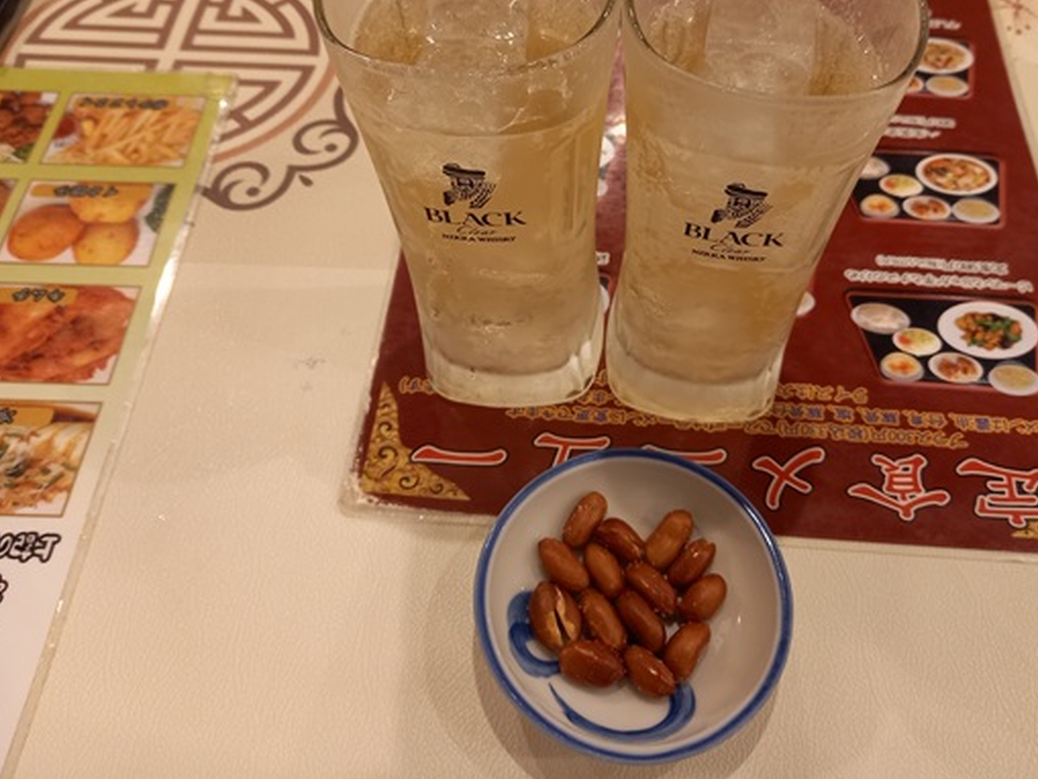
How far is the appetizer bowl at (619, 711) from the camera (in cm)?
27.1
